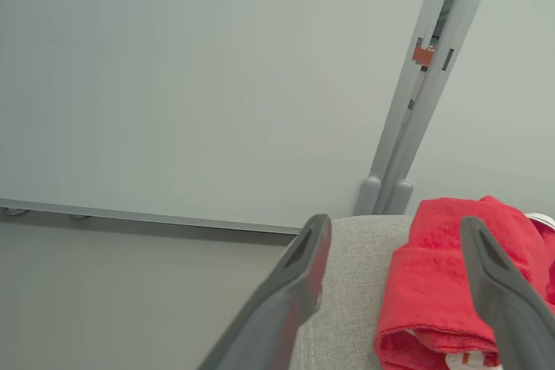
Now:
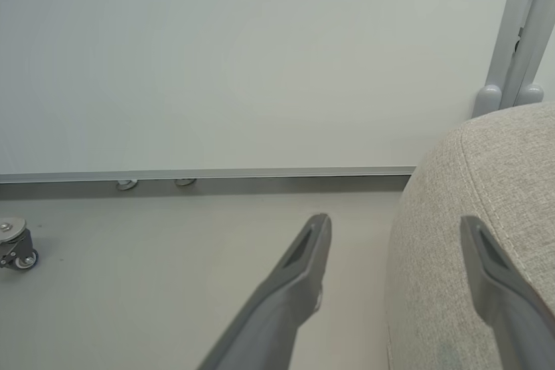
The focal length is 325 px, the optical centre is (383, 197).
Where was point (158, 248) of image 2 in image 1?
[38, 280]
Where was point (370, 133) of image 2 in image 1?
[269, 199]
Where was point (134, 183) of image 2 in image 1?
[23, 211]
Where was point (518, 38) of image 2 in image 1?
[393, 147]
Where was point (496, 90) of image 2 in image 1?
[377, 180]
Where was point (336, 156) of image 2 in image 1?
[236, 213]
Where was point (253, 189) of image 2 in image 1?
[149, 230]
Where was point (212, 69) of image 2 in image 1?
[130, 128]
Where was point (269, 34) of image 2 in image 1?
[189, 111]
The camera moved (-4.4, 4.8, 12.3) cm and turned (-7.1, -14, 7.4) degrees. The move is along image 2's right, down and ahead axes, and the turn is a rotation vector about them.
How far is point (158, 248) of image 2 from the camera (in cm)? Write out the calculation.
Match in image 1: (38, 280)
Lens distortion: too large to triangulate
Estimated depth ≈ 53.9 cm
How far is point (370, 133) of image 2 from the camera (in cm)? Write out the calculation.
Match in image 1: (269, 199)
Lens distortion: small
With the camera's turn undone = (269, 199) rotated by (7.1, 14, -7.4) degrees = (351, 168)
Disparity in y = 168 - 133 = 35 px
Pixels from centre = 168 - 197 = -29 px
Depth = (focal length × move down - pixels from centre × move ahead) / disparity = (325 × 4.8 - (-29) × 12.3) / 35 = (1560 - (-356.7)) / 35 = 1916.7 / 35 = 54.8 cm
